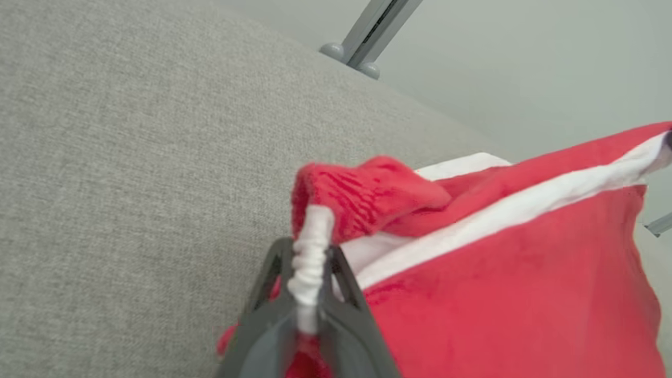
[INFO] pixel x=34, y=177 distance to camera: 125 millimetres
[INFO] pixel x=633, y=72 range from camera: 743 millimetres
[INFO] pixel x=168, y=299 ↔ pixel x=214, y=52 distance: 160 millimetres
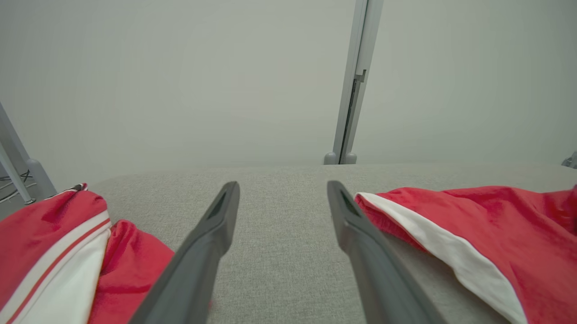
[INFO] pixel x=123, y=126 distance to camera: 638 millimetres
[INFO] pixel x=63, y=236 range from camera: 182 millimetres
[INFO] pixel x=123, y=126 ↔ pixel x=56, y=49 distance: 233 millimetres
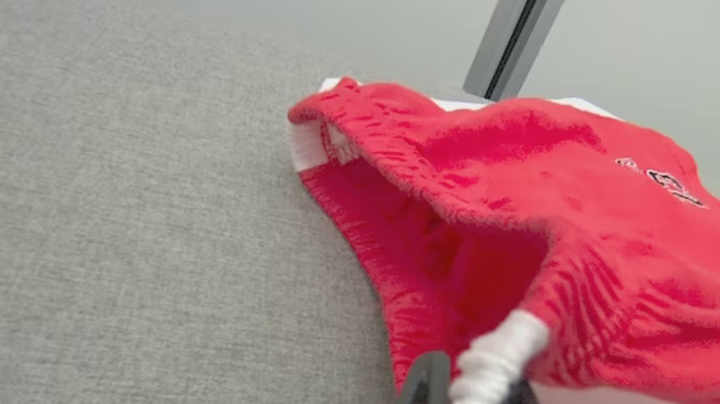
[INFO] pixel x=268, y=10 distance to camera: 707 millimetres
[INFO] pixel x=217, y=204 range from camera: 225 millimetres
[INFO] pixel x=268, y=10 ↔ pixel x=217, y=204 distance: 520 millimetres
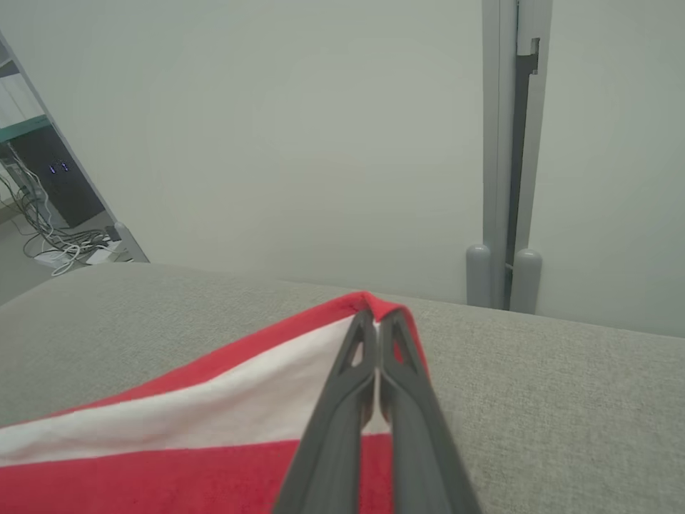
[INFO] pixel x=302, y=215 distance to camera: 687 millimetres
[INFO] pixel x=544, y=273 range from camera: 508 millimetres
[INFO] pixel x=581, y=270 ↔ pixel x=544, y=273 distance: 49 millimetres
